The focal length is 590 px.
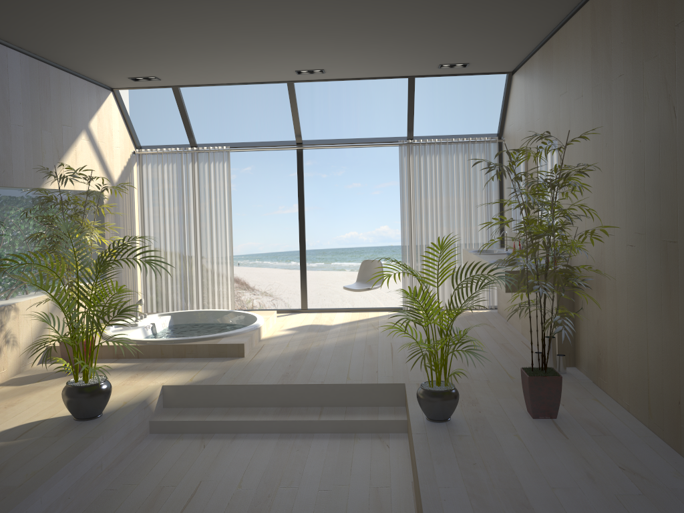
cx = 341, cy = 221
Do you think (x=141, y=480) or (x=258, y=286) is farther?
(x=258, y=286)

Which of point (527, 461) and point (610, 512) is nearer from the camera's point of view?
point (610, 512)

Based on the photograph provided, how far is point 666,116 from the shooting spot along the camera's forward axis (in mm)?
3084

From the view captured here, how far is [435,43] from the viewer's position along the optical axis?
531 cm

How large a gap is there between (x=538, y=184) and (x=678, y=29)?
1.03m

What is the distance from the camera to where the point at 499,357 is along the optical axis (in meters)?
5.04

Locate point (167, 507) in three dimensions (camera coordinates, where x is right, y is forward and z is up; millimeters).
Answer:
(-929, 3158, -1533)

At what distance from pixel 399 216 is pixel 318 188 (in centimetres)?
256

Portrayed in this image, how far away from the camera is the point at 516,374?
4.52 metres

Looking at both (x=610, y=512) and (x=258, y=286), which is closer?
(x=610, y=512)

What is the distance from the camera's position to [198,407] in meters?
4.47

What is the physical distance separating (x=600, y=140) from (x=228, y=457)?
3.23 m

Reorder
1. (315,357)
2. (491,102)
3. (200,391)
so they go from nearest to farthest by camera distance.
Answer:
(200,391) → (315,357) → (491,102)

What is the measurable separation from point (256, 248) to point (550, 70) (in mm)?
13162

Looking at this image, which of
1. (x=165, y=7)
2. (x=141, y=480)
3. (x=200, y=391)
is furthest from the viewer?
(x=200, y=391)

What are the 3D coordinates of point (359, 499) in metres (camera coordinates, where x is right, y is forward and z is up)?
(0.09, 3.19, -1.50)

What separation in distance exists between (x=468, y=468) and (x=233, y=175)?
14939mm

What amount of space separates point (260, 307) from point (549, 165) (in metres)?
13.3

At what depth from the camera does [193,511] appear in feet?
10.2

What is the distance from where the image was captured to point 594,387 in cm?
415

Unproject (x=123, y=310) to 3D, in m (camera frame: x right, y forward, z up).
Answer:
(-1.49, 4.02, -0.61)

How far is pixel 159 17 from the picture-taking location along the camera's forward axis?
14.3ft

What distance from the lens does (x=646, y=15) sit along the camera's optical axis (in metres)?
3.29
